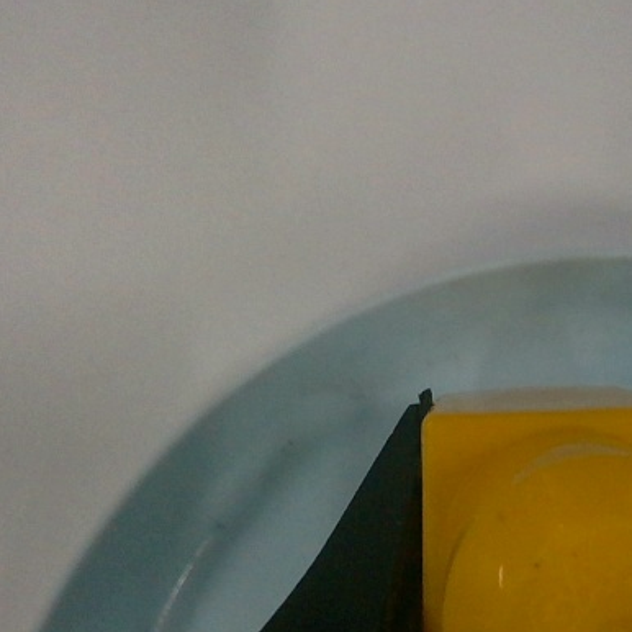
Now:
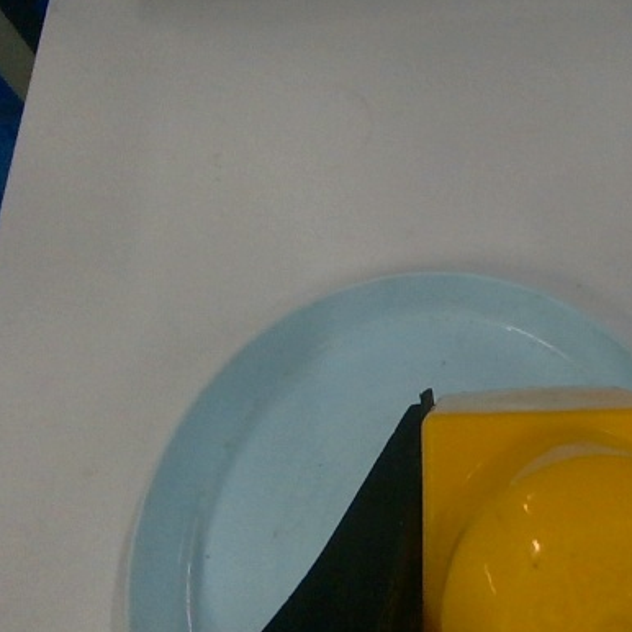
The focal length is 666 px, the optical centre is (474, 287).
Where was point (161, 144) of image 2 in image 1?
out of view
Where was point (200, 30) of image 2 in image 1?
out of view
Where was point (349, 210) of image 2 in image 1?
[511, 16]
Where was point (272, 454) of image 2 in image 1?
[298, 519]
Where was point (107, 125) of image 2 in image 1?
out of view
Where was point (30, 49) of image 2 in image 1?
out of view
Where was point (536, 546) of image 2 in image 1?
moved
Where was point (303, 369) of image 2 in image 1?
[382, 358]
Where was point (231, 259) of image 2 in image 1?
[268, 74]
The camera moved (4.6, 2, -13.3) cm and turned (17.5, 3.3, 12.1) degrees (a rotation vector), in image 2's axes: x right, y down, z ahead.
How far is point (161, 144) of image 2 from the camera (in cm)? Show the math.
In image 1: out of view, so can't triangulate
Estimated depth ≈ 30.8 cm
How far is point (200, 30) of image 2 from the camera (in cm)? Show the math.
In image 1: out of view, so can't triangulate
Estimated depth ≈ 35.0 cm
